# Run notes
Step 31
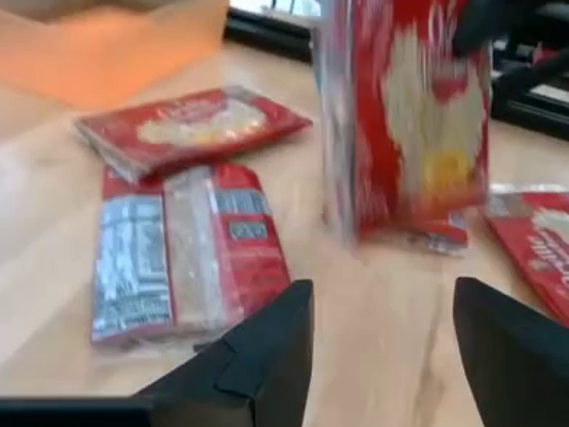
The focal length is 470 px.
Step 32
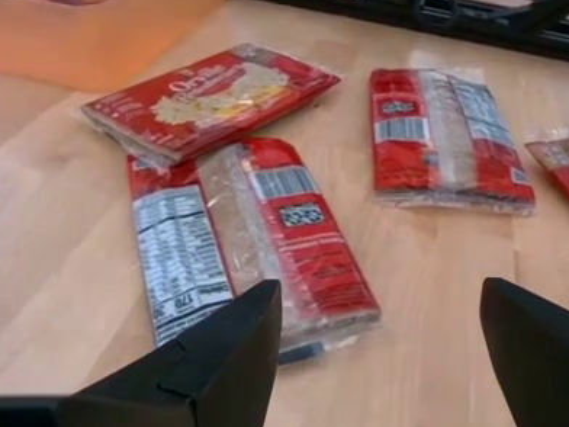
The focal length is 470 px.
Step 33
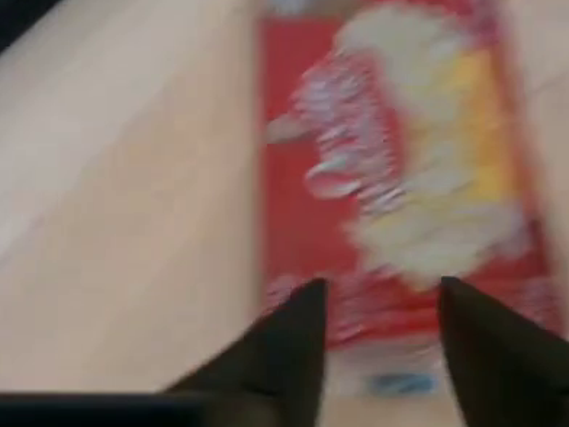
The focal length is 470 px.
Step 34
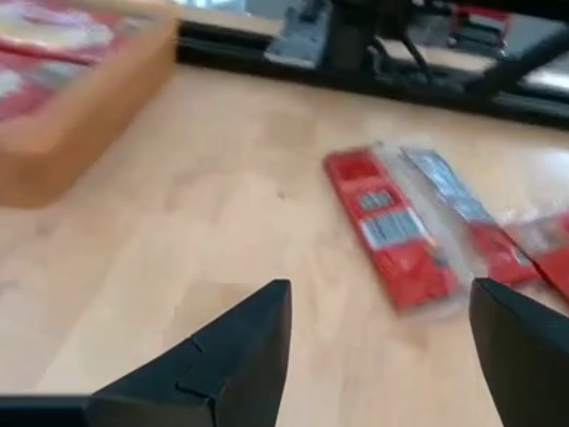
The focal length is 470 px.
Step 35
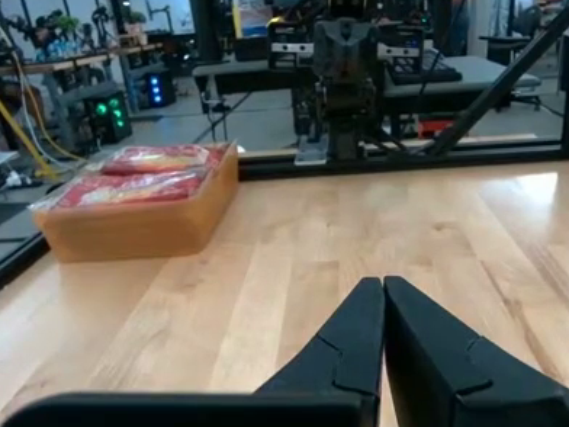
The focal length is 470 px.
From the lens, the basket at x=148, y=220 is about 52.2 centimetres away.
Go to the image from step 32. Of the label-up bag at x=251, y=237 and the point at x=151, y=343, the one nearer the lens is the point at x=151, y=343.
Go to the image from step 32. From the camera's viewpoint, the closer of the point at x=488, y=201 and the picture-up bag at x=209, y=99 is the point at x=488, y=201.
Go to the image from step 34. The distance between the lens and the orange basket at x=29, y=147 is 29.4 centimetres.
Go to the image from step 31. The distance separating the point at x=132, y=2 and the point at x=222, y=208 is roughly 42.5 centimetres.
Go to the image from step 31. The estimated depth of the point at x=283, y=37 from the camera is 58.0 centimetres.
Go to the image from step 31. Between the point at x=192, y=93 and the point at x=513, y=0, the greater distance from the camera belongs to the point at x=192, y=93.
